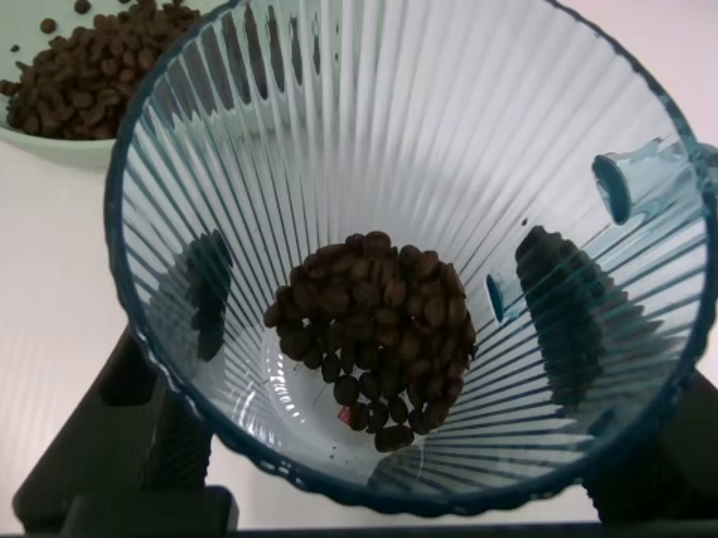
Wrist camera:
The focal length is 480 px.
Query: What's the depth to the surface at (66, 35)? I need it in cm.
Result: 25.2 cm.
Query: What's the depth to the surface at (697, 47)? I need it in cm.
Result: 26.2 cm.
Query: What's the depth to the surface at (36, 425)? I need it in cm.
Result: 17.3 cm.
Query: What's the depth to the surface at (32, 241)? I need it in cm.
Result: 20.5 cm.
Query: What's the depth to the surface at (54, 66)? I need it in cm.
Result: 21.4 cm.
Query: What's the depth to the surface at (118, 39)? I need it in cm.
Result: 21.8 cm.
